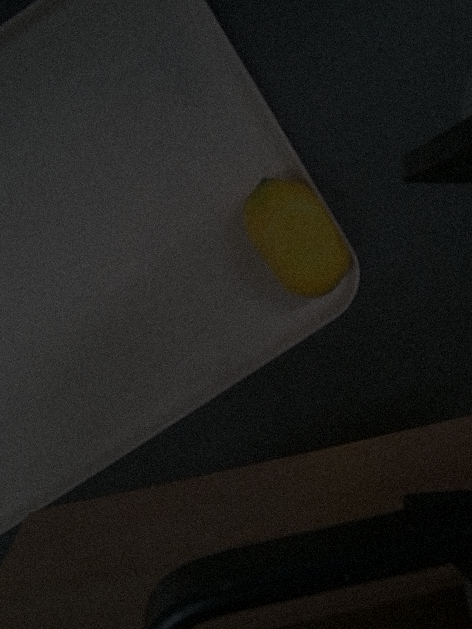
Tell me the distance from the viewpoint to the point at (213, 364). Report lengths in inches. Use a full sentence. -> The scene depth at the point at (213, 364) is 14.7 in.
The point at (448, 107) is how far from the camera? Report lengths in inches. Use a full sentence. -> The estimated depth of the point at (448, 107) from the camera is 13.8 in.
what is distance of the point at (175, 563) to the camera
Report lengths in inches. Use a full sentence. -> The camera sees the point at (175, 563) at a depth of 7.2 in.
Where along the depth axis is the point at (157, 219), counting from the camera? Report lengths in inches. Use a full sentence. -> The z-distance from the camera to the point at (157, 219) is 13.6 in.
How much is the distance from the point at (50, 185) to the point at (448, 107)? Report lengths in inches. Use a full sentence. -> In the real scene, the point at (50, 185) and the point at (448, 107) are separated by 10.7 in, point to point.
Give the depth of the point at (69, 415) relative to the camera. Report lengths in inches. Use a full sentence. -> The camera sees the point at (69, 415) at a depth of 14.7 in.
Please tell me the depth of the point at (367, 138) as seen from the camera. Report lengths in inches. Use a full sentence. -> The point at (367, 138) lies at roughly 13.8 in from the camera.
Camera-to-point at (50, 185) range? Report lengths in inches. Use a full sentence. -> The z-distance from the camera to the point at (50, 185) is 13.2 in.
